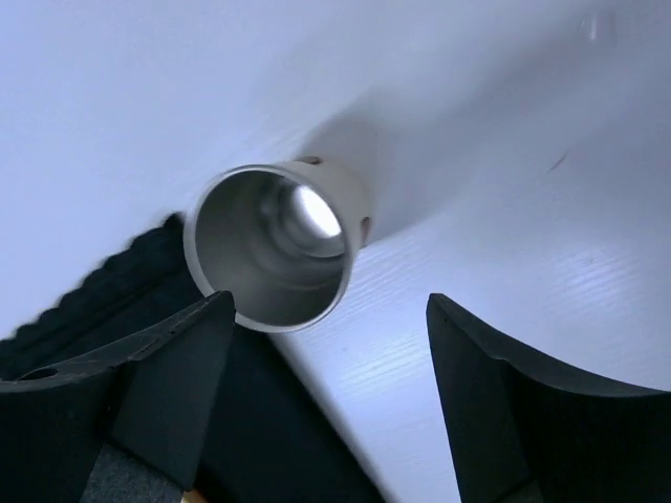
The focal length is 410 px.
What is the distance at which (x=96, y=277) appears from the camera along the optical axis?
12.64 inches

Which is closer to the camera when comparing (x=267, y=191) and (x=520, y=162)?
(x=520, y=162)

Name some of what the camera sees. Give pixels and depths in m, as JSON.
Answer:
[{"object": "steel cup", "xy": [275, 248], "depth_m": 0.257}]

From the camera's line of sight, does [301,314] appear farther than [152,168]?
No

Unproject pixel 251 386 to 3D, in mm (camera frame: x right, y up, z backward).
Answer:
(-71, -105, -312)

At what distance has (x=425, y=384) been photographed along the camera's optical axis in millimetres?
282

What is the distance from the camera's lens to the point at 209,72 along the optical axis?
0.25m

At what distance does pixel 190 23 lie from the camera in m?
0.24

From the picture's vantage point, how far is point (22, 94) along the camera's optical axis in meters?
0.29

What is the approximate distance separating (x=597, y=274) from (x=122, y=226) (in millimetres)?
318

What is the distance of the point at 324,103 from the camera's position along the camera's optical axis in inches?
9.40

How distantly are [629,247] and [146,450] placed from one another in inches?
9.61

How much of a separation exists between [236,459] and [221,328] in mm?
258

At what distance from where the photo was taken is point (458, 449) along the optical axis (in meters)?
0.11

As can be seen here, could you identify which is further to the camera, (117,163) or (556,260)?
(117,163)

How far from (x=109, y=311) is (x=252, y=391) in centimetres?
13.1

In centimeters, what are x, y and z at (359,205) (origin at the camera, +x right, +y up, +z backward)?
(0.8, 2.4, -22.9)

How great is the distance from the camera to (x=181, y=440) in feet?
0.34
